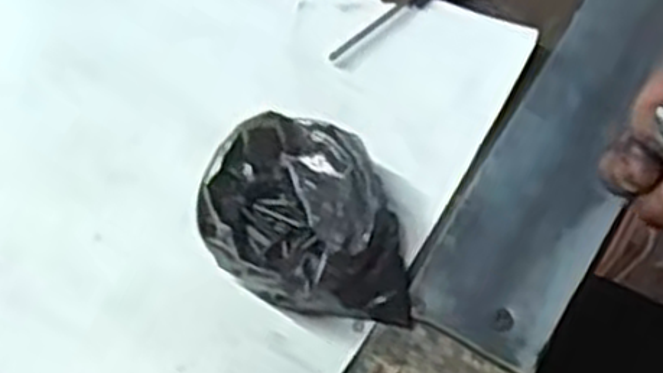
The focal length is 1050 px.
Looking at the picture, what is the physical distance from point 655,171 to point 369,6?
15.3 centimetres

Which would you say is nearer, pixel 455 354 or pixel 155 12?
pixel 455 354

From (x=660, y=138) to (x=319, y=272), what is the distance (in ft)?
0.379

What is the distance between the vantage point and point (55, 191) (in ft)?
1.319

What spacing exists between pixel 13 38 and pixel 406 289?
19.7 cm

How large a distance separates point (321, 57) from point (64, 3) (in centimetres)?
11.3

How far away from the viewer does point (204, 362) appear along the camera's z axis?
362 mm

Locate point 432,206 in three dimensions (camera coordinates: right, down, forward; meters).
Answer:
(0.037, 0.007, 0.388)

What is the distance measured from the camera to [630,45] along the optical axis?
1.365 feet

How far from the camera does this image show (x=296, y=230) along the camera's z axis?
0.368 meters

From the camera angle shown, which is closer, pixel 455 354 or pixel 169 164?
pixel 455 354

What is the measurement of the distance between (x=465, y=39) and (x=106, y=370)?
0.187 metres

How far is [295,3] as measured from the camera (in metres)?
0.436

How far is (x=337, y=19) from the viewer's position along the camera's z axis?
432mm

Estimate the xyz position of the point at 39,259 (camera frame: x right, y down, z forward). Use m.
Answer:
(-0.108, 0.027, 0.387)

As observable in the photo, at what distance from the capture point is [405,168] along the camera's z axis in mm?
398

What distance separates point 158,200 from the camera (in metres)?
0.398

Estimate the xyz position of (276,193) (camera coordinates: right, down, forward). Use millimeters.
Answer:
(-20, 2, 379)

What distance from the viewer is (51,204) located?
39.9 cm

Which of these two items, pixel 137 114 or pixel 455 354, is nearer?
pixel 455 354

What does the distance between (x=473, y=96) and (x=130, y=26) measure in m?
0.145
